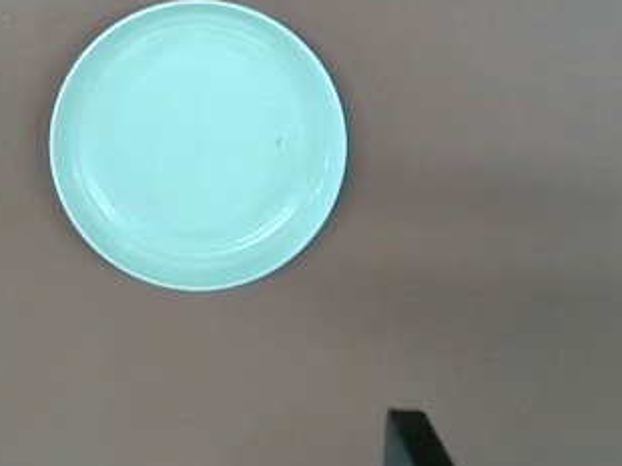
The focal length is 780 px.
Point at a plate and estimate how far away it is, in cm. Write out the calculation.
Position in the image: (199, 145)
Endpoints: (51, 145), (346, 145)
Apparent span = 346 - 51 = 295 px
Physical span: about 19.8 cm
Depth = focal length * physical span / apparent span = 780 * 19.8 / 295 = 52.4 cm
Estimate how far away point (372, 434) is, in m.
0.59
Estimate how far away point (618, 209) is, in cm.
55.5
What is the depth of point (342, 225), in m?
0.56
